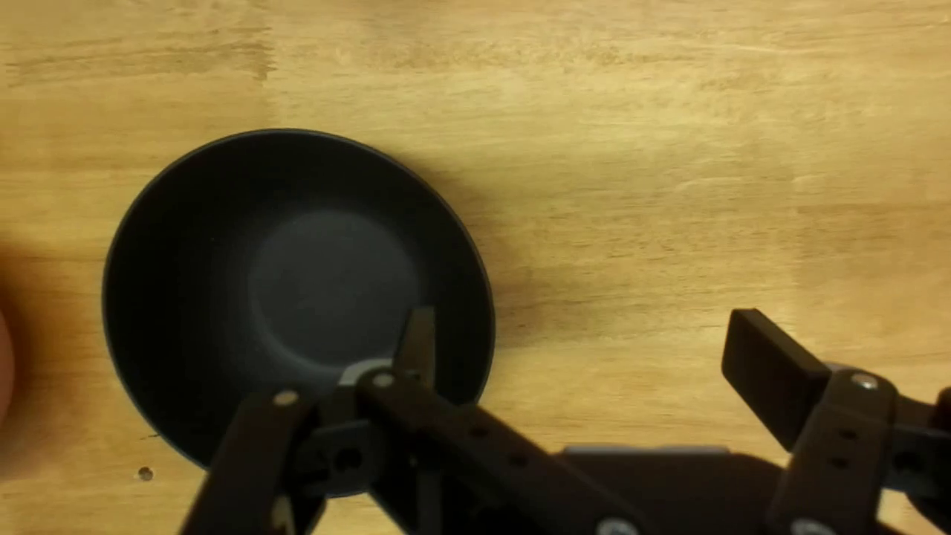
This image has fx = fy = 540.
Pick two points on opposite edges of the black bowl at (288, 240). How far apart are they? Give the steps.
Actual size ≈ 16.4 cm
Opposite edges: (105, 329), (470, 239)
Size in pixels = √((470 - 105)² + (329 - 239)²) = 376 px
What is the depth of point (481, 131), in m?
0.28
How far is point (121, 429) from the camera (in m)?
0.32
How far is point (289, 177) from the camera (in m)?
0.27
